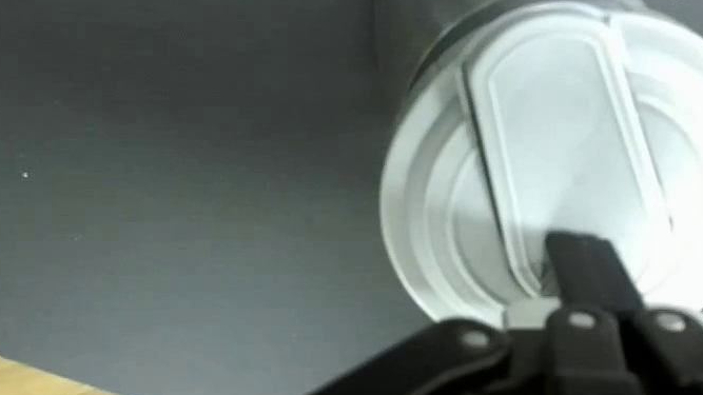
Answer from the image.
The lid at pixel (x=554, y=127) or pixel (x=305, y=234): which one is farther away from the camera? pixel (x=305, y=234)
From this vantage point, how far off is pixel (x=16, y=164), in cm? approx. 43.8 centimeters
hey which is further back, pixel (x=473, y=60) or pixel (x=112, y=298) pixel (x=112, y=298)
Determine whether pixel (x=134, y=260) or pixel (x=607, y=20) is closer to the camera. pixel (x=607, y=20)
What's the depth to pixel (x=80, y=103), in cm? approx. 42.0 centimeters
